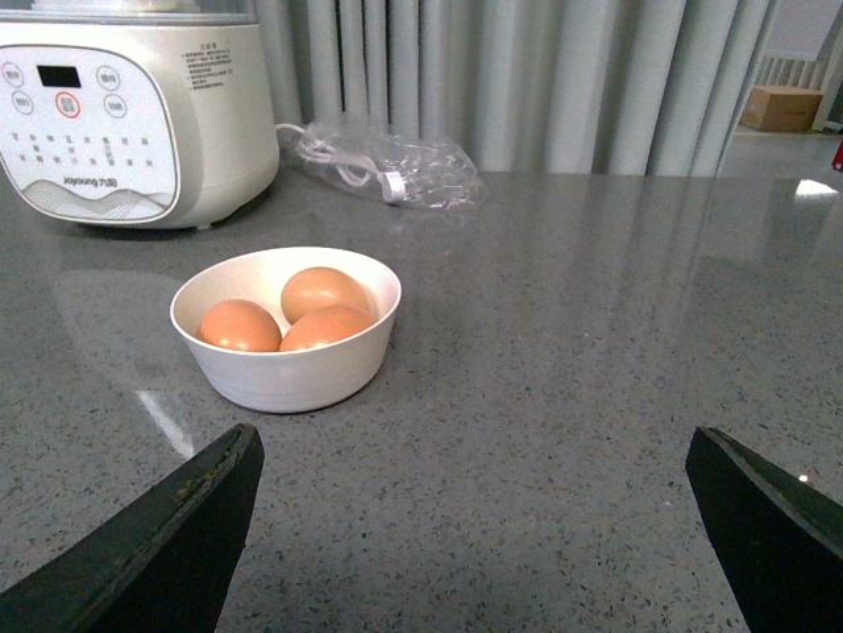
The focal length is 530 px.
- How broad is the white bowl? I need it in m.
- 0.102 m.
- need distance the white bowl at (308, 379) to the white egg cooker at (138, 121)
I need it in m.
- 0.279 m.
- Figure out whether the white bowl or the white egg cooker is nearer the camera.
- The white bowl.
